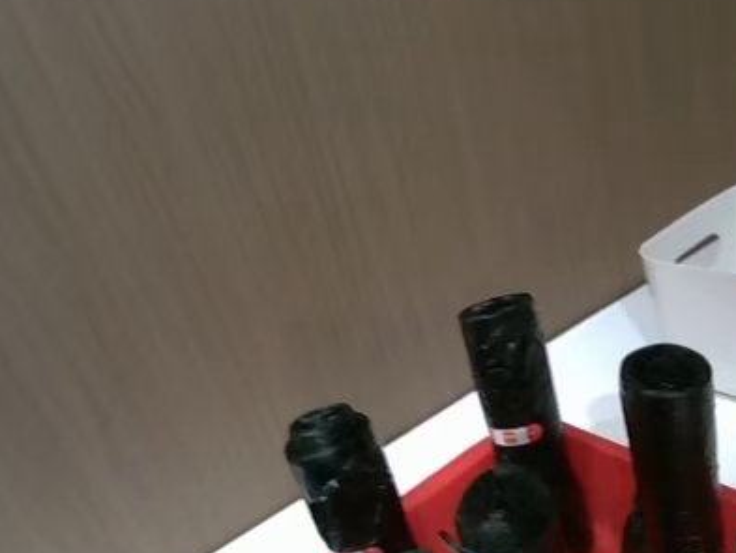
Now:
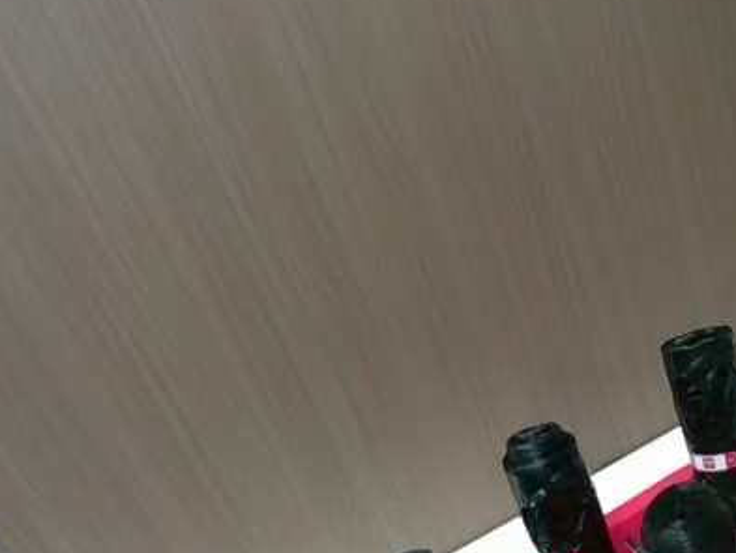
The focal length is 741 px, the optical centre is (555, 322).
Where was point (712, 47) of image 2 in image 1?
out of view
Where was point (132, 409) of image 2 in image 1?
out of view
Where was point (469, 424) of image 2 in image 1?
[234, 404]
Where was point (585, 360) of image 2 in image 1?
[367, 329]
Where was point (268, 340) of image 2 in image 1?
out of view
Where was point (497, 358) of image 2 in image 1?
[267, 329]
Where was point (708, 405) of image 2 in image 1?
[511, 378]
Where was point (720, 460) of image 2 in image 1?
[521, 433]
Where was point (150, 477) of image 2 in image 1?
out of view
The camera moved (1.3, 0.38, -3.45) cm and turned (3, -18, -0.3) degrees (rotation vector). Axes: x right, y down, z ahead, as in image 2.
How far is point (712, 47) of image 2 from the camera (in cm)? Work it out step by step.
In image 1: out of view, so can't triangulate
Estimated depth ≈ 62.6 cm
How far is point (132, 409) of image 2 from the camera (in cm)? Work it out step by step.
In image 1: out of view, so can't triangulate
Estimated depth ≈ 48.0 cm
